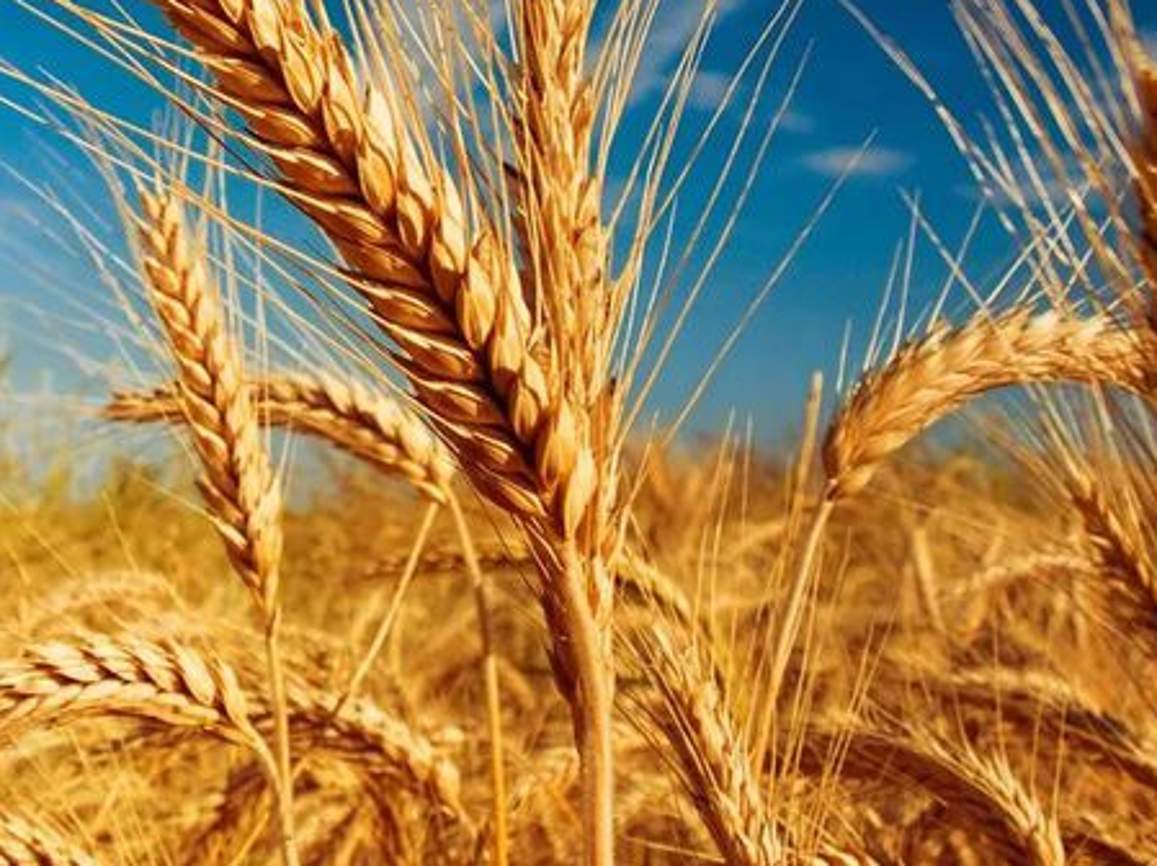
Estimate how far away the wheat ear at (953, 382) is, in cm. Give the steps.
Edge pixels: (821, 454), (1133, 331)
Real span: about 7.0 cm
Span in the image = sqrt((1133 - 821)^2 + (454 - 331)^2) = 335 px
Focal length: about 1340 px
Distance = focal length * real span / span in the image = 1340 * 7.0 / 335 = 28.0 cm
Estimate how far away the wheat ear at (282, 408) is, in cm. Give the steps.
Edge pixels: (118, 393), (455, 476)
Real span: about 9.3 cm
Span in the image = sqrt((455 - 118)^2 + (476 - 393)^2) = 347 px
Distance = focal length * real span / span in the image = 1340 * 9.3 / 347 = 35.9 cm
